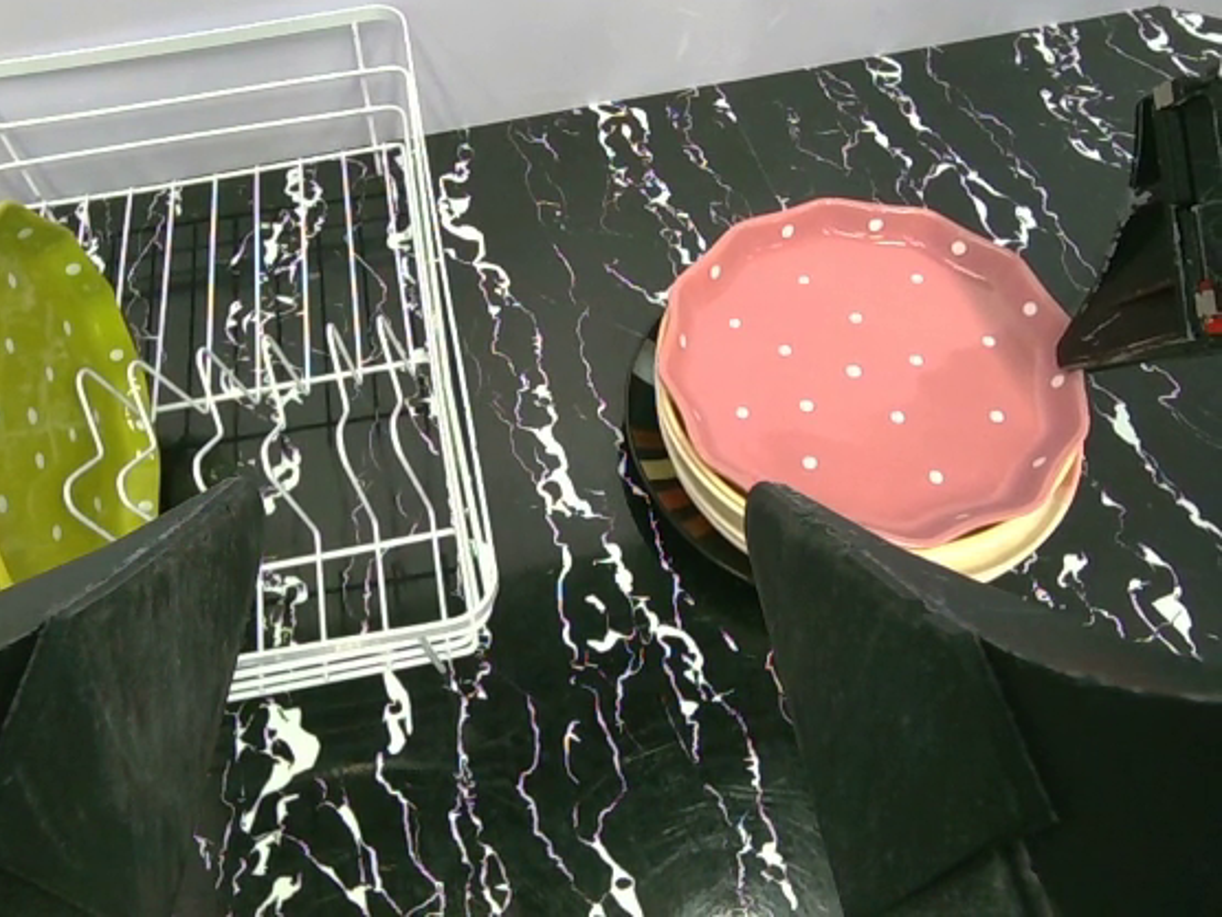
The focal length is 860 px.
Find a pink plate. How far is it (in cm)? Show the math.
Position in the image: (858, 350)
Opposite edges: (671, 292), (1084, 436)
Size in pixels = √((1084 − 671)² + (436 − 292)²) = 437 px
Real size ≈ 20.0 cm
Depth = focal length × real size ÷ size in pixels = 860 × 20.0 ÷ 437 = 39.4 cm
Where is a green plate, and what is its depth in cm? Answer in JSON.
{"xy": [7, 313], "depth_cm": 37.7}
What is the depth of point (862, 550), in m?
0.11
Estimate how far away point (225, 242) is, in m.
0.59
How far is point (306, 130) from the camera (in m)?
0.60
